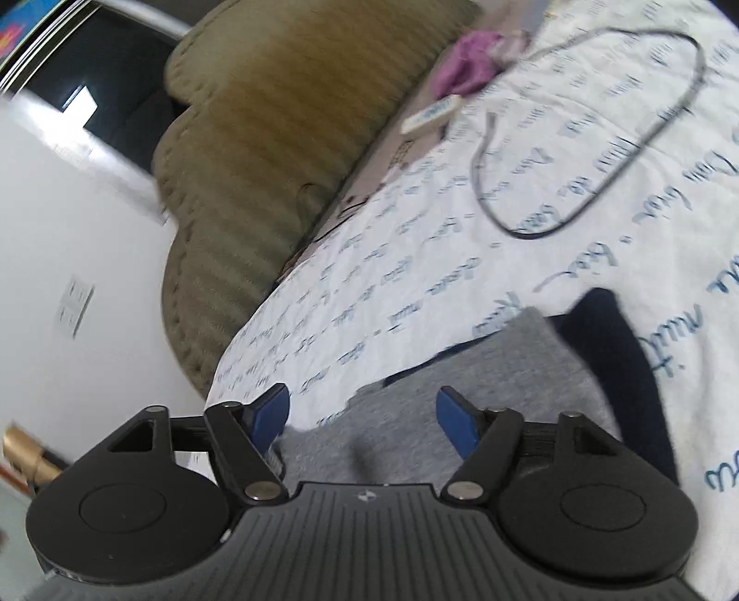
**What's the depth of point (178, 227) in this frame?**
0.843 metres.

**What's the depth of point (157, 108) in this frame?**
2.684 metres.

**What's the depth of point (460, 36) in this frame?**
1.140 metres.

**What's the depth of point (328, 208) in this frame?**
1.007 metres.

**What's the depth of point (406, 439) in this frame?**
0.178 metres.

